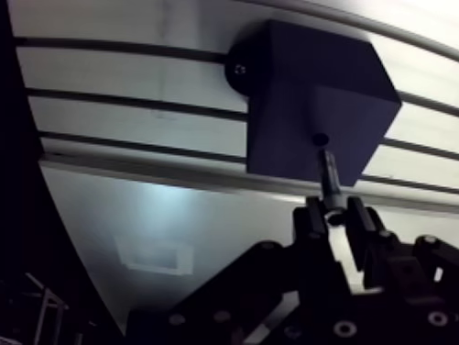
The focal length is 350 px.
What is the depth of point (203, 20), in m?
0.21
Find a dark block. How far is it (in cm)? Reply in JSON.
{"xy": [319, 89], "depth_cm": 17.6}
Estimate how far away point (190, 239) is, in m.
0.40
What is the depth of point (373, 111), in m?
0.19
